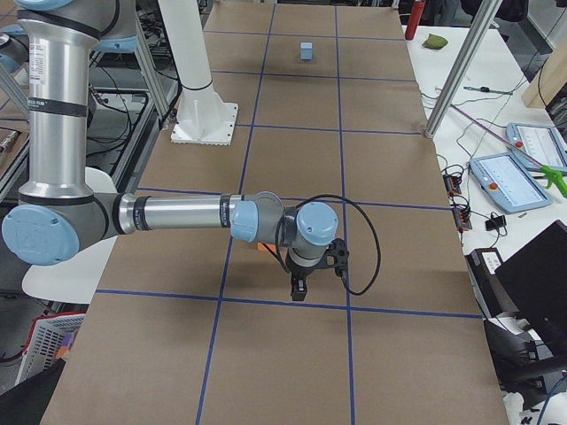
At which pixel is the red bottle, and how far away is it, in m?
(415, 14), 1.967 m
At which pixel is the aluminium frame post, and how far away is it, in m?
(464, 69), 1.146 m
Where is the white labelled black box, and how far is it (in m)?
(483, 265), 1.132 m
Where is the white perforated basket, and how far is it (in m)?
(48, 332), 1.642 m
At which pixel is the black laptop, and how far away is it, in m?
(534, 278), 0.867 m
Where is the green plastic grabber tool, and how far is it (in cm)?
(552, 174), 132.9 cm
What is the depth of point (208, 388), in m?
0.881
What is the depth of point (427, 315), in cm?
99.2
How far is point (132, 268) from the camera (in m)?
1.079
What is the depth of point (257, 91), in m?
1.628
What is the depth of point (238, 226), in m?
0.583
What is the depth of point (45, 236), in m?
0.560
